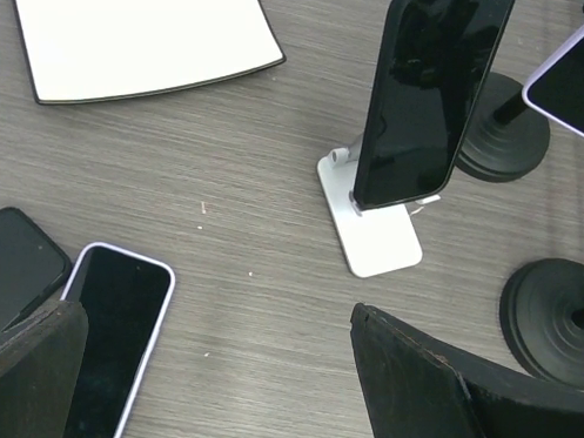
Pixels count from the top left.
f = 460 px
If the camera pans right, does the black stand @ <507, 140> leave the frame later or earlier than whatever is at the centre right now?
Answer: Later.
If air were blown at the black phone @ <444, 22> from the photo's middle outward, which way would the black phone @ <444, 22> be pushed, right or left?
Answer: Right.
